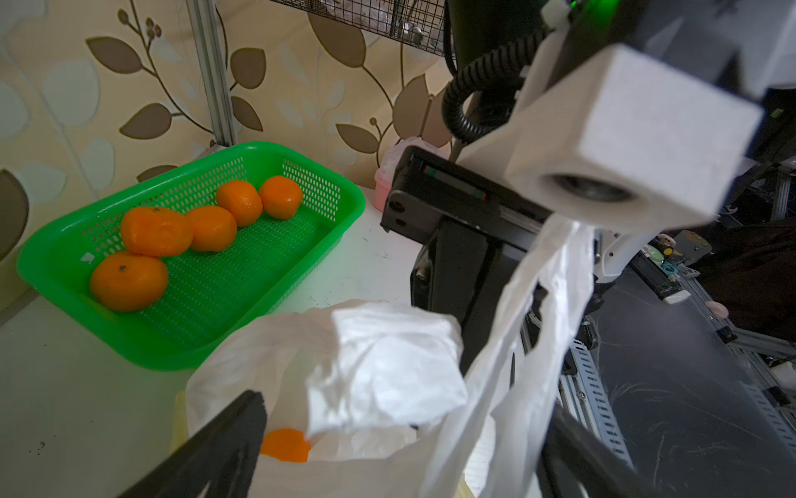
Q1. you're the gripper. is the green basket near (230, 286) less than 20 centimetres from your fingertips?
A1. No

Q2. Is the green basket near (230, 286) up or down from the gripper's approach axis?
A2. down

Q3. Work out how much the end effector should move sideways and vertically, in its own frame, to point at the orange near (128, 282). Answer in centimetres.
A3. left: 33.3, down: 10.3

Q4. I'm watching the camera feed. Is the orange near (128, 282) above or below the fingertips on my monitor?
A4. Above

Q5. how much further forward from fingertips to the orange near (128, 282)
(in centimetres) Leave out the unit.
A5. 22.6

